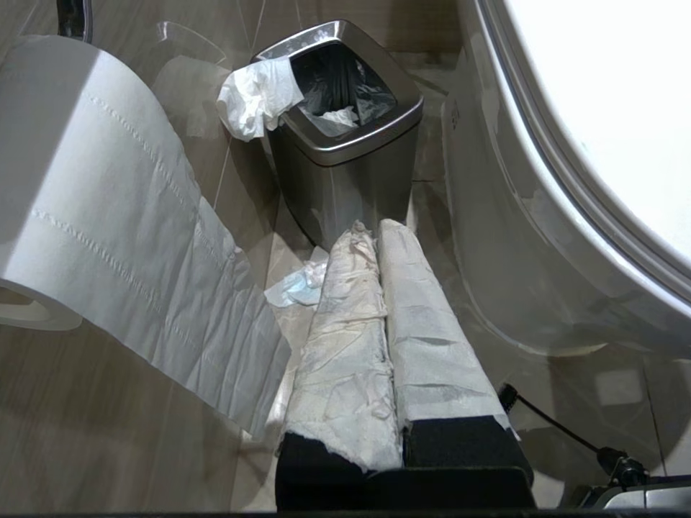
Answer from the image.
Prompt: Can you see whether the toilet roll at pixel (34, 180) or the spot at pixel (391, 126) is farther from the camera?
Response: The spot at pixel (391, 126)

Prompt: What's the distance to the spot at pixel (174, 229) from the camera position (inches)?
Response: 8.7 inches

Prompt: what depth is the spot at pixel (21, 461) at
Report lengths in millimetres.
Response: 257 millimetres

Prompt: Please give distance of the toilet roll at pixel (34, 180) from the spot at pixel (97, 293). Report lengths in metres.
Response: 0.044 metres

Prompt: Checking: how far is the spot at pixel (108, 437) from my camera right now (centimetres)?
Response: 34.1 centimetres

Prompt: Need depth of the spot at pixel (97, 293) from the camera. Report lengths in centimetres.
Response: 16.8 centimetres

